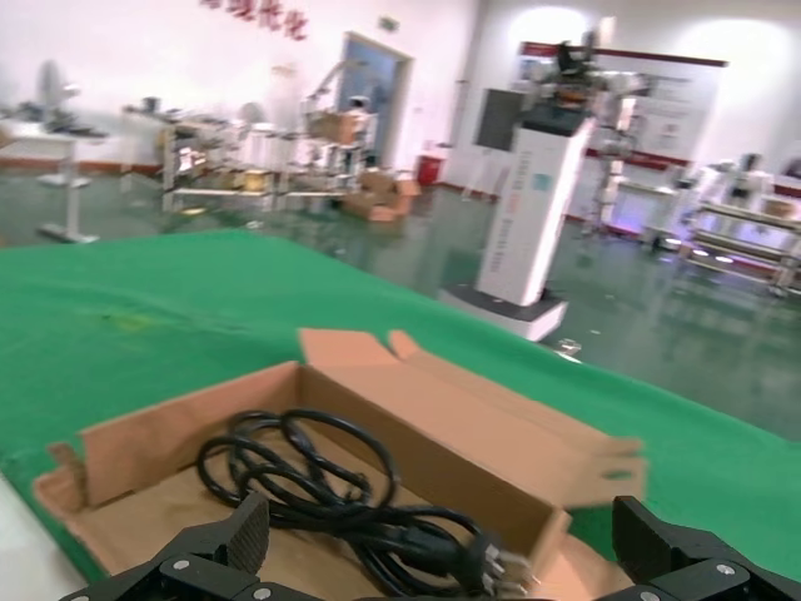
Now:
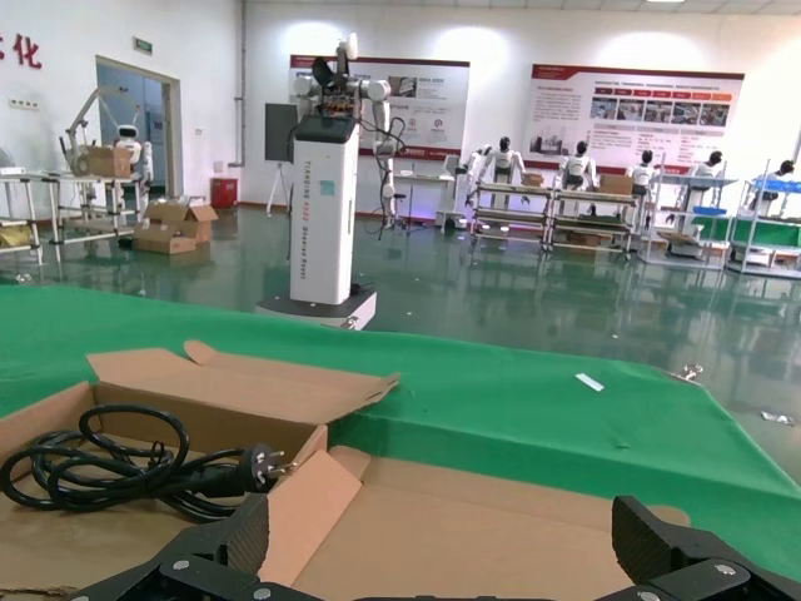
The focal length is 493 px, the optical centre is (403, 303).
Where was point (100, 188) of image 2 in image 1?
[326, 150]
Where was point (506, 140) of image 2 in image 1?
[754, 158]
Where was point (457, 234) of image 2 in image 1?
[661, 255]
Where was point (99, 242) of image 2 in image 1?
[314, 198]
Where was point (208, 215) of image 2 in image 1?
[410, 190]
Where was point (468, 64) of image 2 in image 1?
[726, 64]
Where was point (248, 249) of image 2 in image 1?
[439, 230]
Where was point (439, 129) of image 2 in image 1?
[671, 135]
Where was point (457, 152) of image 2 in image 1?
[684, 163]
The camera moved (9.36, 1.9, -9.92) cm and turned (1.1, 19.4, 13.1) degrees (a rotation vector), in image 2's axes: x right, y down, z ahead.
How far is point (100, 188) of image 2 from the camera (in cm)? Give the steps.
Same point in image 1: (326, 150)
Lens distortion: small
Without the rotation = (326, 150) rotated by (-1.1, -19.4, -13.1) degrees = (102, 185)
Parallax in y = 185 - 188 = -3 px, too small to triangulate
Depth by eye ≈ 490.7 cm
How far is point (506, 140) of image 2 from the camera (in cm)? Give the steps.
Same point in image 1: (754, 158)
Lens distortion: small
Without the rotation = (754, 158) rotated by (-1.1, -19.4, -13.1) degrees = (512, 141)
Parallax in x = 512 - 506 = 6 px, too small to triangulate
Depth by eye ≈ 598.8 cm
